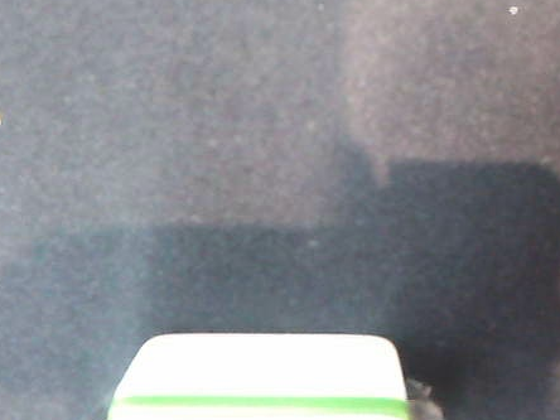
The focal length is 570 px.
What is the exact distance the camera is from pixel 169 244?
0.338ft

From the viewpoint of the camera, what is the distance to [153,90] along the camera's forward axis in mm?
95

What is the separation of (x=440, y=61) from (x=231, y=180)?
40 millimetres

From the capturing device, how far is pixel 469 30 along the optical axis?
0.289 ft

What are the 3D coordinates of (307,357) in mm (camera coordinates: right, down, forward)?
(5, 24, 96)

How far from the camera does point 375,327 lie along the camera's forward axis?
0.104 m

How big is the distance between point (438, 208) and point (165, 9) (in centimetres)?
5.6

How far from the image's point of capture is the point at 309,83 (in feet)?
0.304

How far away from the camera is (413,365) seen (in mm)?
105

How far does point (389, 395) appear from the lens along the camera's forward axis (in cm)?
8.6

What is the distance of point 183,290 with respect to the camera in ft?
0.345

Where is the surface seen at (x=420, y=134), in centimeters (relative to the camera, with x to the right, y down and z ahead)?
(2.3, -1.3, 9.4)

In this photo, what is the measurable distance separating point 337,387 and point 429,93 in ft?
0.159

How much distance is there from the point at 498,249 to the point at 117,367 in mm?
72

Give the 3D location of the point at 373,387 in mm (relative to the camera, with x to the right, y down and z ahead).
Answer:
(14, 27, 88)

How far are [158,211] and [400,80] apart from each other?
4.7 centimetres

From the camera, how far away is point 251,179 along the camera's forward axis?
9.8cm

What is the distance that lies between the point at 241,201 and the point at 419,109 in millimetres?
34
